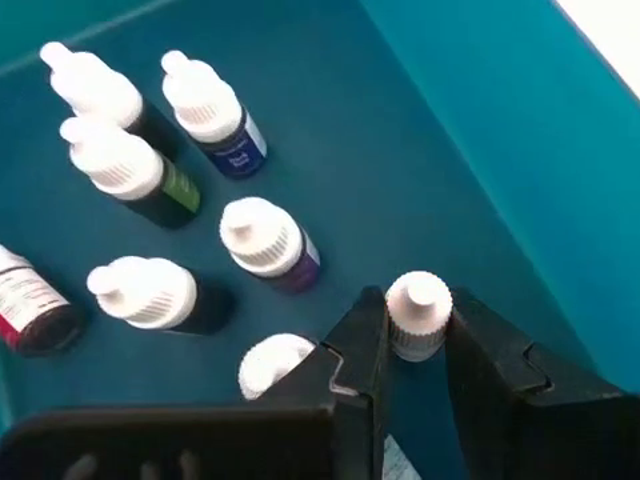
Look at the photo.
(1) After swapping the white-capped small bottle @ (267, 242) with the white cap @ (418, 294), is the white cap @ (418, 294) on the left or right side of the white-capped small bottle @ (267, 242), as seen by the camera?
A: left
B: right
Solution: A
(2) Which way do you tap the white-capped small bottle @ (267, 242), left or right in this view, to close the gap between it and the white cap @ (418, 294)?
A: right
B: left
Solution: A
